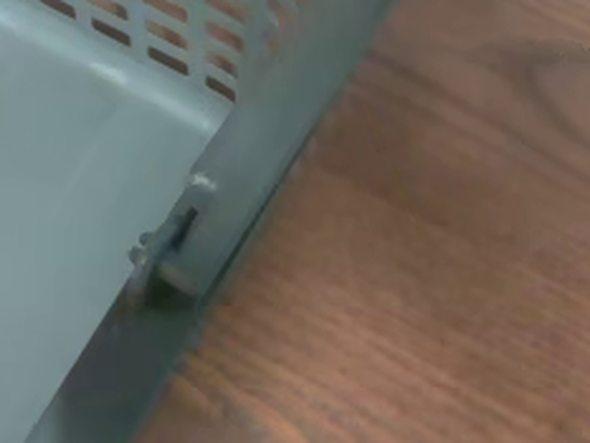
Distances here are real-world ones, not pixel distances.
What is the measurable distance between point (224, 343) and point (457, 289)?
0.413 ft

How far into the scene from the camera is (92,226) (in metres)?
0.415

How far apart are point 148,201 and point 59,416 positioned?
0.277 meters

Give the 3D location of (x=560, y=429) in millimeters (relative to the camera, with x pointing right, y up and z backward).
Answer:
(130, -103, -428)

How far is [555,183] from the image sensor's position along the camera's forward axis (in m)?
0.469

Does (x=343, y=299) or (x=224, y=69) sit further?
(x=343, y=299)

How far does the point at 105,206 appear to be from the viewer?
419 mm

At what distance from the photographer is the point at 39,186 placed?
0.420 meters

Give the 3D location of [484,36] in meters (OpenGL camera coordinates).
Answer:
(0.110, 0.109, -0.496)

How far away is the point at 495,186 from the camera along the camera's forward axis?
0.466 meters

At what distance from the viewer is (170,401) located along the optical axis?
0.419 m

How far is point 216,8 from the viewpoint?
0.356 m

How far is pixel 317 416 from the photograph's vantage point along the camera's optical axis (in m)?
0.422

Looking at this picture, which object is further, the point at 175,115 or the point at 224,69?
the point at 175,115

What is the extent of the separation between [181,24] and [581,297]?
25.1 centimetres

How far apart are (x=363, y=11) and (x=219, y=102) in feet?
0.836

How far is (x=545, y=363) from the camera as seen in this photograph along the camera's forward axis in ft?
1.434

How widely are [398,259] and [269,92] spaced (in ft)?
0.957

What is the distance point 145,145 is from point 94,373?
0.288 m

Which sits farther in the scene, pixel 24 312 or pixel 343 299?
pixel 343 299

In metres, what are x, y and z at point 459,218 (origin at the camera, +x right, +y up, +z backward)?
(0.087, 0.002, -0.460)
